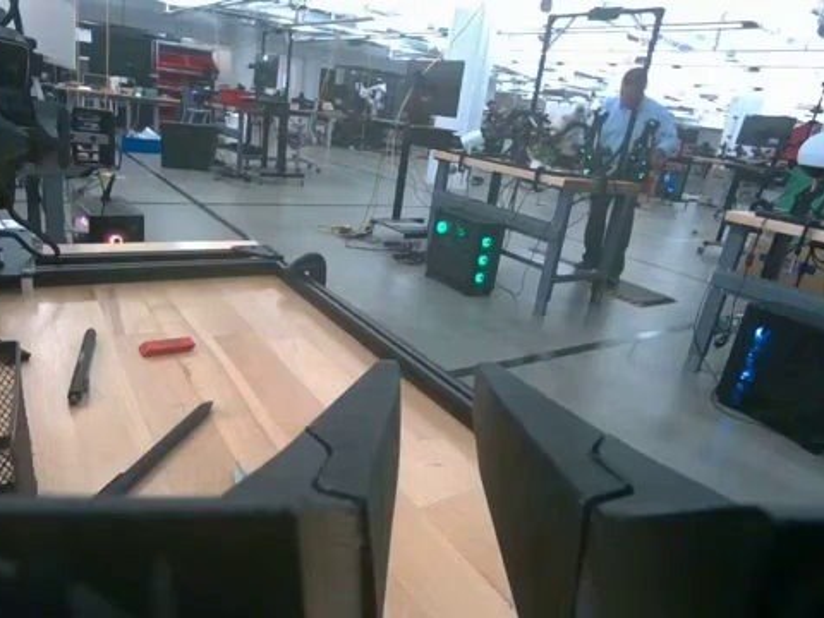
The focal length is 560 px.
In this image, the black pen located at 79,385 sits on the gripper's left.
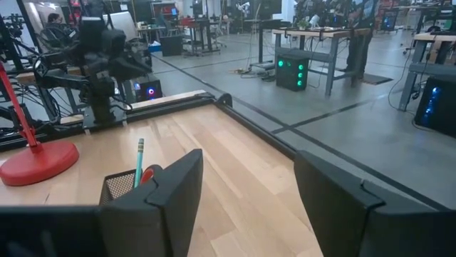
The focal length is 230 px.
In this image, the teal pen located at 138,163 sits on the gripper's left.
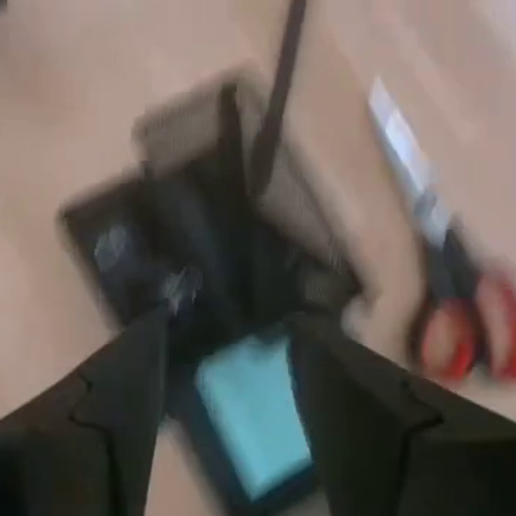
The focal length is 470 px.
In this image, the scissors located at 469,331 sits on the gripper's right.
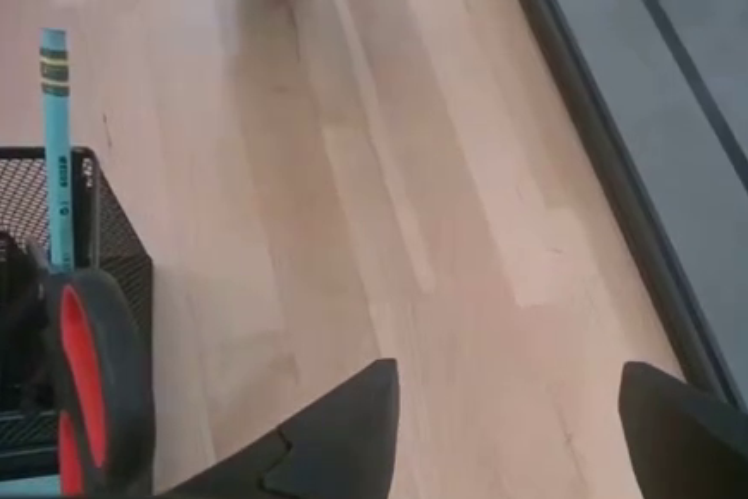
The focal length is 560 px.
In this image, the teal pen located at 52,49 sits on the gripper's left.
